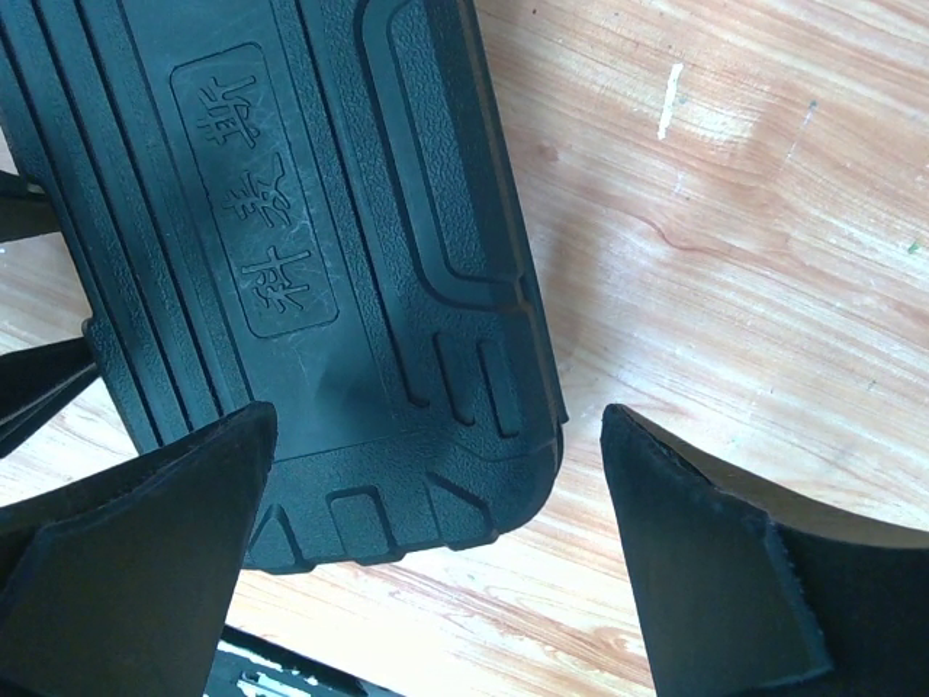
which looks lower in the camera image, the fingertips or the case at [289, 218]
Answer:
The fingertips.
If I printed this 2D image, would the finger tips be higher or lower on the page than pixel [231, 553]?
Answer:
Higher.
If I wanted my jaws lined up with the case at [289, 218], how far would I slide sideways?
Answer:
0.040m to the left.
